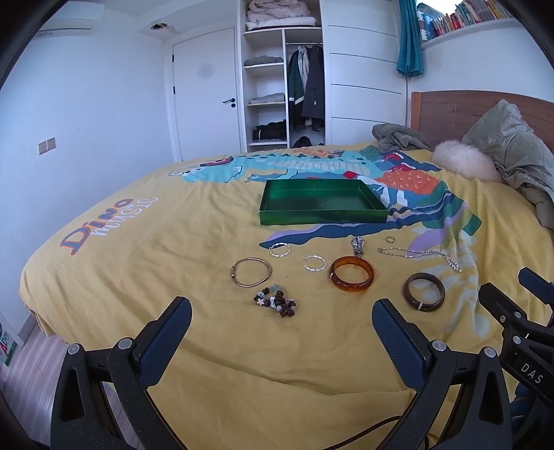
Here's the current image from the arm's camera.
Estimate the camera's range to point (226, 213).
0.538 meters
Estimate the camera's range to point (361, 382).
0.187 meters
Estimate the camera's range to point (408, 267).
0.331 meters
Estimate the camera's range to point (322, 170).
0.800 meters
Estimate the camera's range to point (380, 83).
1.311 meters
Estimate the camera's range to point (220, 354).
0.231 meters
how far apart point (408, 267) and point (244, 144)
1.737 meters
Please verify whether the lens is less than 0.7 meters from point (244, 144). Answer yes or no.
No
